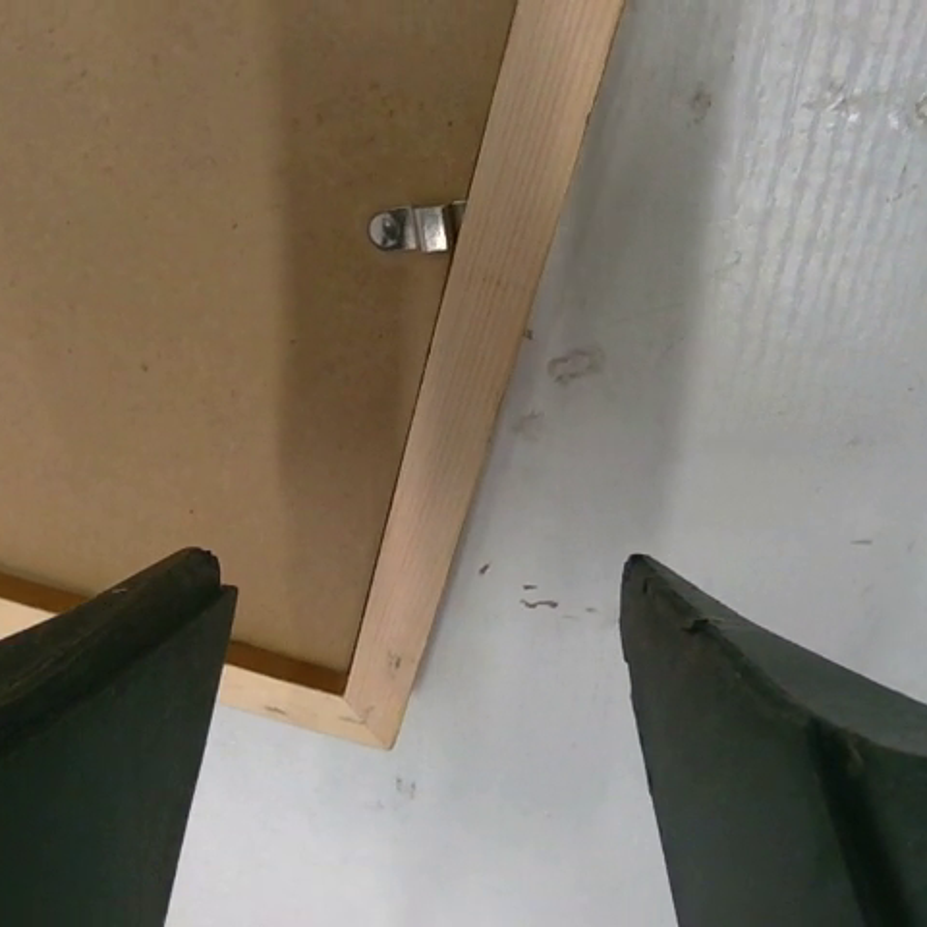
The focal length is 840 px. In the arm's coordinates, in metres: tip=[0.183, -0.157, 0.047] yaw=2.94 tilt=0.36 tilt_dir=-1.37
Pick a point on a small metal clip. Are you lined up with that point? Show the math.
Small metal clip: at (408, 226)
Where the gripper would land: (442, 490)
Error right in the picture ≈ -0.006 m
Error up in the picture ≈ 0.053 m
Picture right, in the arm's axes = (cos(yaw), sin(yaw)) = (cos(2.94), sin(2.94)) = (-0.980, 0.200)
Picture up, in the arm's axes = (-sin(yaw), cos(yaw)) = (-0.200, -0.980)
Move = error right * picture right + error up * picture up = -0.006 * (-0.980, 0.200) + 0.053 * (-0.200, -0.980) = (-0.005, -0.053) m
Goal = tip + move = (0.183, -0.157) + (-0.005, -0.053) = (0.178, -0.210) m
Distance to move = sqrt((-0.005)^2 + (-0.053)^2) = 0.053 m
Lined up (within 0.02 m)? 0.053 >= 0.02, so no
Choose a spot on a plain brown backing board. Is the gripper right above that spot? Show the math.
Plain brown backing board: at (16, 288)
Where the gripper would land: (442, 490)
Error right in the picture ≈ -0.089 m
Error up in the picture ≈ 0.037 m
Picture right, in the arm's axes = (cos(yaw), sin(yaw)) = (cos(2.94), sin(2.94)) = (-0.980, 0.200)
Picture up, in the arm's axes = (-sin(yaw), cos(yaw)) = (-0.200, -0.980)
Move = error right * picture right + error up * picture up = -0.089 * (-0.980, 0.200) + 0.037 * (-0.200, -0.980) = (0.080, -0.054) m
Goal = tip + move = (0.183, -0.157) + (0.080, -0.054) = (0.263, -0.211) m
Distance to move = sqrt(0.080^2 + (-0.054)^2) = 0.097 m
Lined up (within 0.02 m)? 0.097 >= 0.02, so no
